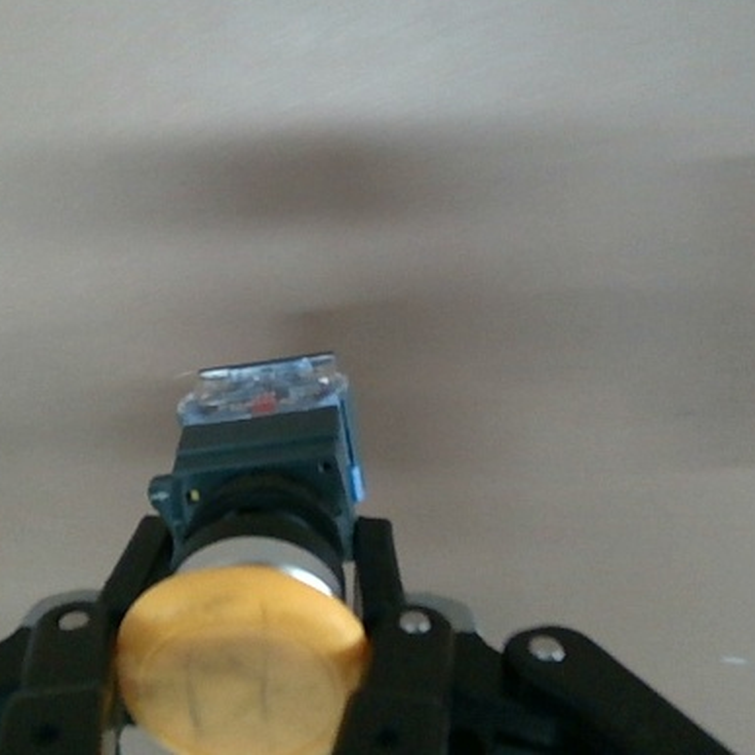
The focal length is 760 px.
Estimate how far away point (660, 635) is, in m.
0.287
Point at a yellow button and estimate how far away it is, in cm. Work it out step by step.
Pixel: (238, 658)
Endpoints: (116, 660), (363, 660)
Apparent span = 363 - 116 = 247 px
Real span: about 3.6 cm
Depth = focal length * real span / apparent span = 760 * 3.6 / 247 = 11.1 cm
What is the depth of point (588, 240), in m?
0.254
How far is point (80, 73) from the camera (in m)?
0.245
